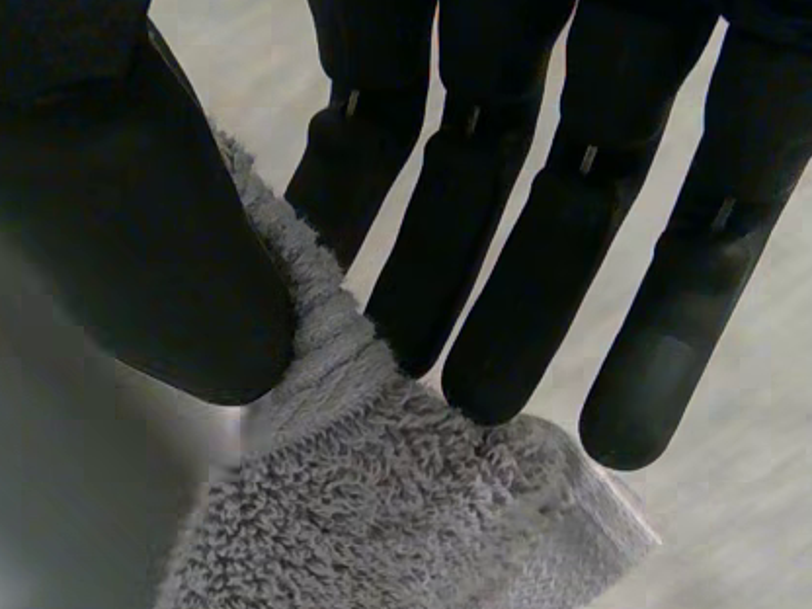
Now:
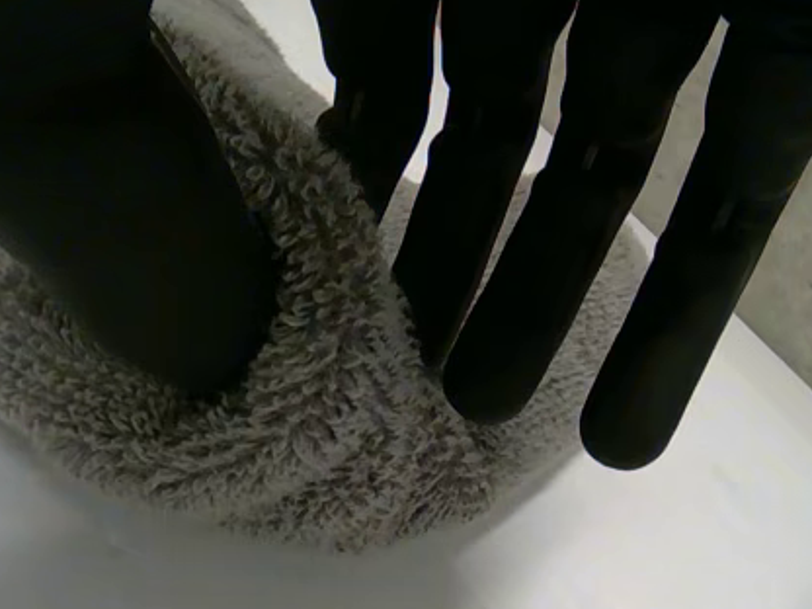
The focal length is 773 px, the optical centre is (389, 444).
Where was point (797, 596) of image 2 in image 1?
out of view
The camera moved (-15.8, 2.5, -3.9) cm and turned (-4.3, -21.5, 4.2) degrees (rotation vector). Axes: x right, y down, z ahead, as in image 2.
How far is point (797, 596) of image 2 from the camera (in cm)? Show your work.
Match in image 1: out of view, so can't triangulate
Depth ≈ 28.0 cm
